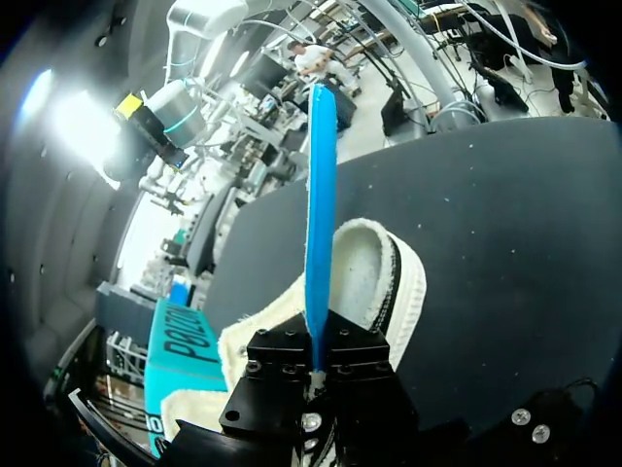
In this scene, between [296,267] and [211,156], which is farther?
[211,156]

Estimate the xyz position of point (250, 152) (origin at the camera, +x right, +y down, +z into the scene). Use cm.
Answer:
(-125.9, -163.9, 349.4)

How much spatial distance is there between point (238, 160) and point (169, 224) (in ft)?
7.340

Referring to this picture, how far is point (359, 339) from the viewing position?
3.12 inches

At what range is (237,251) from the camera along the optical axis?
0.503 m

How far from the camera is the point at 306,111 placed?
6.120ft

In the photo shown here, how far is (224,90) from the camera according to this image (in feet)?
13.026

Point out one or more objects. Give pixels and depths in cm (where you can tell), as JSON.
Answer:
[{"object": "blue insole", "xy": [319, 195], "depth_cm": 7.6}, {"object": "shoe", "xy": [375, 278]}]

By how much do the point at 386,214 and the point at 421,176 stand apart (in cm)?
5.5

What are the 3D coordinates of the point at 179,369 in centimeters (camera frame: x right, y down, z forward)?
(-19.9, 18.8, 20.2)

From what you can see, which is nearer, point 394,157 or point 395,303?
point 395,303

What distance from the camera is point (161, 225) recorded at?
370.5cm

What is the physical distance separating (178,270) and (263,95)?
4.198 metres

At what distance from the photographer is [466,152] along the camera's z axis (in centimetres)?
14.7

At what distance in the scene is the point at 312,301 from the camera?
83 millimetres

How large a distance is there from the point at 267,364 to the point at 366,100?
255.5 cm

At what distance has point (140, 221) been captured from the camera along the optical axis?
333.3 cm

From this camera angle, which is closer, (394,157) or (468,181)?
(468,181)
